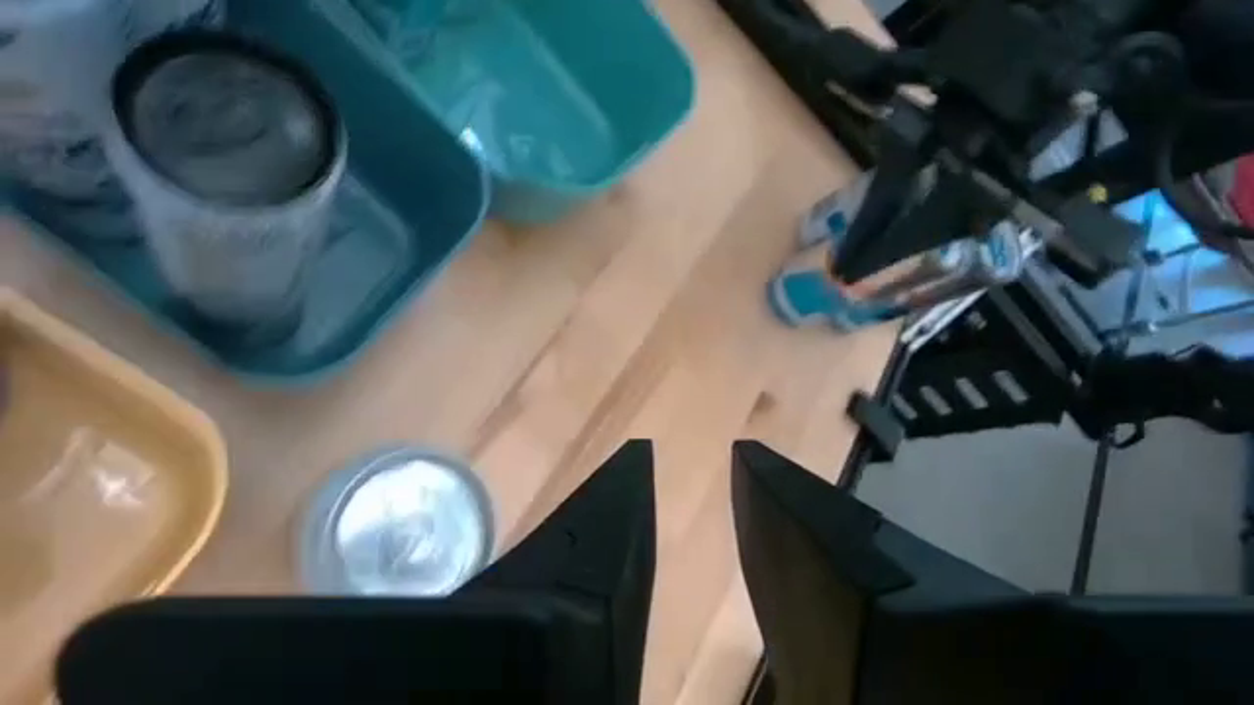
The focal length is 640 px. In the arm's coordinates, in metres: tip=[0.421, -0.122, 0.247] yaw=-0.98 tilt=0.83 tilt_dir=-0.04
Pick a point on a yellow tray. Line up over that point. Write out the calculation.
Yellow tray: at (110, 449)
Going straight down, the gripper lands at: (383, 518)
Offset right in the image ≈ -0.112 m
Offset up in the image ≈ 0.025 m
Image right, in the arm's axes = (cos(yaw), sin(yaw)) = (cos(-0.98), sin(-0.98)) = (0.557, -0.830)
Image up, in the arm's axes = (-sin(yaw), cos(yaw)) = (0.830, 0.557)
Move = offset right × image right + offset up × image up = -0.112 × (0.557, -0.830) + 0.025 × (0.830, 0.557) = (-0.042, 0.107) m
Target = tip + move = (0.421, -0.122) + (-0.042, 0.107) = (0.379, -0.015) m
Distance to move = √((-0.042)² + 0.107²) = 0.115 m
Lined up before moving (within 0.02 m)? 0.115 ≥ 0.02, so no
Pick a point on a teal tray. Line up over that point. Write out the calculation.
Teal tray: at (551, 77)
Going straight down, the gripper lands at: (383, 518)
Offset right in the image ≈ 0.072 m
Offset up in the image ≈ 0.283 m
Image right, in the arm's axes = (cos(yaw), sin(yaw)) = (cos(-0.98), sin(-0.98)) = (0.557, -0.830)
Image up, in the arm's axes = (-sin(yaw), cos(yaw)) = (0.830, 0.557)
Move = offset right × image right + offset up × image up = 0.072 × (0.557, -0.830) + 0.283 × (0.830, 0.557) = (0.275, 0.098) m
Target = tip + move = (0.421, -0.122) + (0.275, 0.098) = (0.696, -0.024) m
Distance to move = √(0.275² + 0.098²) = 0.292 m
Lined up before moving (within 0.02 m)? 0.292 ≥ 0.02, so no
